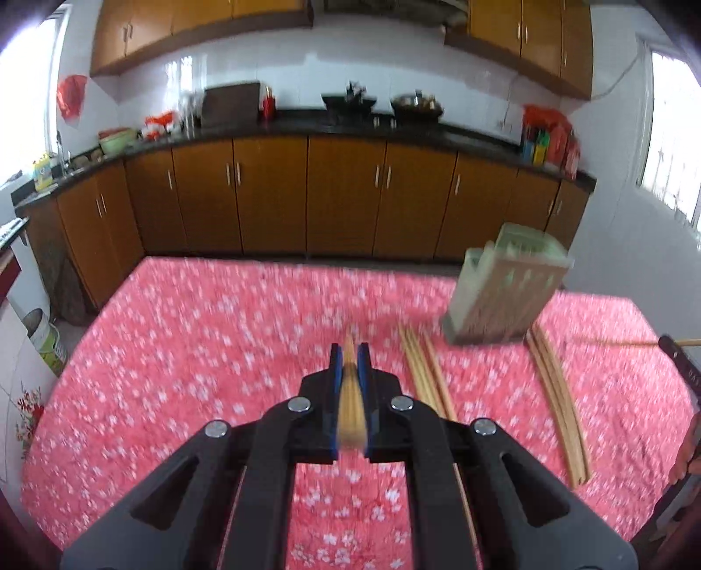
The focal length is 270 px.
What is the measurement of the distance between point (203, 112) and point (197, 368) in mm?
1866

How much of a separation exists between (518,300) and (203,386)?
36.3 cm

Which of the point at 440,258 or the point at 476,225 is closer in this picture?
the point at 476,225

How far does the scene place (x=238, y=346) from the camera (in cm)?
28.8

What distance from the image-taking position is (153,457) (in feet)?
0.53

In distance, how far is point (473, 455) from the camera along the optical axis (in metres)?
0.06

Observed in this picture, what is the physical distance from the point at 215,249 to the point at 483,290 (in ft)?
5.11

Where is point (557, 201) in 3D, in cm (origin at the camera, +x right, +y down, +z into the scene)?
(136.0, -55.2, 131.1)

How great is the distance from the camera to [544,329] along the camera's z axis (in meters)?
0.35

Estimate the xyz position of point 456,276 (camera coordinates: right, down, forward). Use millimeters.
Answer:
(658, -60, 1562)

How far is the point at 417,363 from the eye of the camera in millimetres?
290

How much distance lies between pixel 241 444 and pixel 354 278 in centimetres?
35.2

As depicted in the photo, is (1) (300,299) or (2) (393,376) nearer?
(2) (393,376)

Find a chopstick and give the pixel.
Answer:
(348,394)

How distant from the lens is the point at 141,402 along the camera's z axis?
0.20 m

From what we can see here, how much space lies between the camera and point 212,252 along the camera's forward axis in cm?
149.3

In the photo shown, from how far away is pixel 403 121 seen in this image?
1.32 metres

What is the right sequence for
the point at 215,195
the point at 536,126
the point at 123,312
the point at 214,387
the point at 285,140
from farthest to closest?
1. the point at 536,126
2. the point at 215,195
3. the point at 285,140
4. the point at 123,312
5. the point at 214,387
